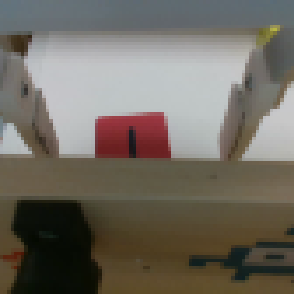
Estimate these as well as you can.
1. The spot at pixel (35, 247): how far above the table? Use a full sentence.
The spot at pixel (35, 247) is 0.048 m above the table.
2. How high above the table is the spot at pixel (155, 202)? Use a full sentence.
Relative to the table, the height of the spot at pixel (155, 202) is 0.060 m.
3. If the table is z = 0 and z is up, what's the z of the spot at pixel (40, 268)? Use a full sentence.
Relative to the table, the height of the spot at pixel (40, 268) is 0.048 m.
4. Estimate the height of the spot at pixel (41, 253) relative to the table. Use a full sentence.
Relative to the table, the height of the spot at pixel (41, 253) is 0.048 m.
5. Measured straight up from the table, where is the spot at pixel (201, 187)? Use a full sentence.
Measured up from the table, the spot at pixel (201, 187) is at 0.064 m.
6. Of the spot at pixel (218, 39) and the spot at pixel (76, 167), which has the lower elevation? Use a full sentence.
Of the spot at pixel (218, 39) and the spot at pixel (76, 167), the spot at pixel (218, 39) is lower.
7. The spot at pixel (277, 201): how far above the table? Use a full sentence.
The spot at pixel (277, 201) is 0.063 m above the table.
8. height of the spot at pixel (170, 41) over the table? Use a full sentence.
Measured up from the table, the spot at pixel (170, 41) is at 0.000 m.
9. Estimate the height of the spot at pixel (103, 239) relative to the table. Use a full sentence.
The spot at pixel (103, 239) is 0.026 m above the table.
